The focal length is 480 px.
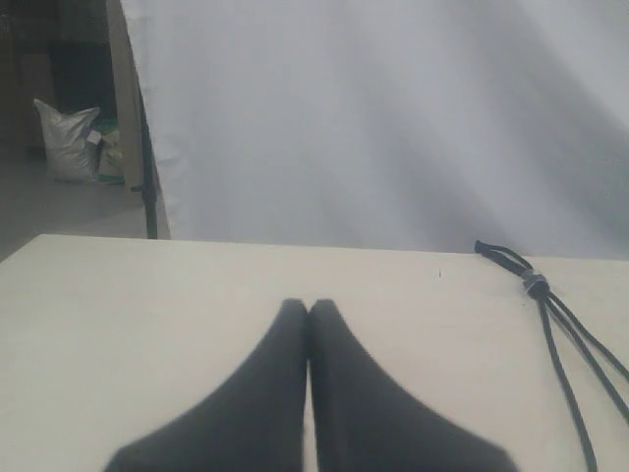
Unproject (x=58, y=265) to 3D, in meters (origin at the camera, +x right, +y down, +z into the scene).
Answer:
(-0.318, 0.065, 0.611)

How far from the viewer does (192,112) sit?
0.75 m

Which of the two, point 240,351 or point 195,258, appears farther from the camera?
point 195,258

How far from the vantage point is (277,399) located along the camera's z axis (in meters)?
0.07

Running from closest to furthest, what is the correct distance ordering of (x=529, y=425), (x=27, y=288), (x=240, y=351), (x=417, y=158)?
(x=529, y=425) → (x=240, y=351) → (x=27, y=288) → (x=417, y=158)

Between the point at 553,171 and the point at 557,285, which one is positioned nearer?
the point at 557,285

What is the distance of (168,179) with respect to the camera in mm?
778

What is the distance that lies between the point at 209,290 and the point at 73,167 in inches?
59.09

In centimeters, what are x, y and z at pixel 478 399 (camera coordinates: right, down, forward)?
(14.1, 15.8, 41.5)

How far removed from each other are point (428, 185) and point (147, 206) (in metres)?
0.47

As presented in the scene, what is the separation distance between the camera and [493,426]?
38.7 centimetres

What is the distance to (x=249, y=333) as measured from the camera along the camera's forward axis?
0.49 metres

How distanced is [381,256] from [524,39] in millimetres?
386

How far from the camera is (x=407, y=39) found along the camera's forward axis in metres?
0.72

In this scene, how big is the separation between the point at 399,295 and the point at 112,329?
320 mm

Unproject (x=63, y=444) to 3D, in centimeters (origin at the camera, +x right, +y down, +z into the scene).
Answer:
(-18.1, 16.7, 35.4)

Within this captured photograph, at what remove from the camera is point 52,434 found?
36.2 cm

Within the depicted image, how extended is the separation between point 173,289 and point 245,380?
52.0 centimetres

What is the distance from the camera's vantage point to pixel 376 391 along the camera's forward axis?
0.07m

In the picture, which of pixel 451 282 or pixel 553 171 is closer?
pixel 451 282

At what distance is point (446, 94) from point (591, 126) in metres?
0.23

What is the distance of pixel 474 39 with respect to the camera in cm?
72.6

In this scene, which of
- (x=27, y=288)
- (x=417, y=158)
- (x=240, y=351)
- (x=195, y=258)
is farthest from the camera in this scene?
(x=417, y=158)
